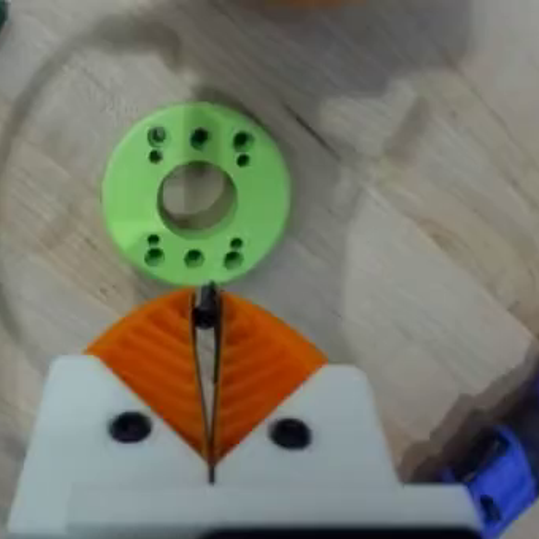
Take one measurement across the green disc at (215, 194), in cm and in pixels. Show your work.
True size ≈ 8.6 cm
Endpoints: (103, 194), (289, 194)
Size in pixels = 289 - 103 = 186 px
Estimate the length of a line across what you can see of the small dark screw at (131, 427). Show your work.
True size ≈ 1.0 cm
Endpoints: (110, 427), (151, 427)
Size in pixels = 151 - 110 = 41 px
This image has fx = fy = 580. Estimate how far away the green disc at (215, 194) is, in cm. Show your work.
Depth = focal length * true size / size in pixels = 580 * 8.6 / 186 = 26.8 cm
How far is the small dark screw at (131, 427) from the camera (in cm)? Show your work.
Depth = focal length * true size / size in pixels = 580 * 1.0 / 41 = 14.1 cm
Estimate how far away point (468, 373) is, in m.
0.332
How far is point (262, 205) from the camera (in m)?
0.273
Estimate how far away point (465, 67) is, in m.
0.274
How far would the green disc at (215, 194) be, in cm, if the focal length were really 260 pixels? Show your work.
Depth = focal length * true size / size in pixels = 260 * 8.6 / 186 = 12.0 cm
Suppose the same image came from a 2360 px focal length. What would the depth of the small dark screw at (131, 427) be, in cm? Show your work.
Depth = focal length * true size / size in pixels = 2360 * 1.0 / 41 = 57.6 cm
